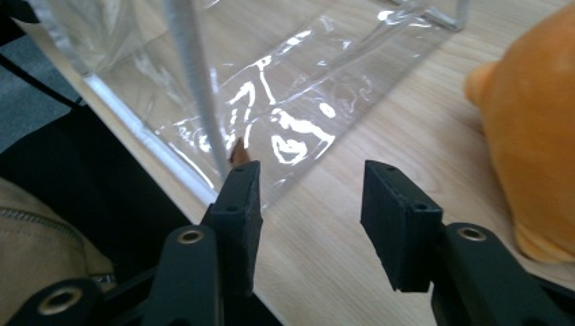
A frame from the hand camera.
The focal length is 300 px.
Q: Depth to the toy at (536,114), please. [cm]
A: The distance from the camera to the toy at (536,114) is 12.6cm.
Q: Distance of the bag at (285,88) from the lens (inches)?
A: The z-distance from the camera to the bag at (285,88) is 9.1in.
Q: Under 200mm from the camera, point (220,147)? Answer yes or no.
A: Yes.
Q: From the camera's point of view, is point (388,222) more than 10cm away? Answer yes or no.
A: No.
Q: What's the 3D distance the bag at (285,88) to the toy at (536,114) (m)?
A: The 3D distance between the bag at (285,88) and the toy at (536,114) comes to 0.155m.
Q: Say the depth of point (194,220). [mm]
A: Relative to the camera, point (194,220) sits at a depth of 185mm.
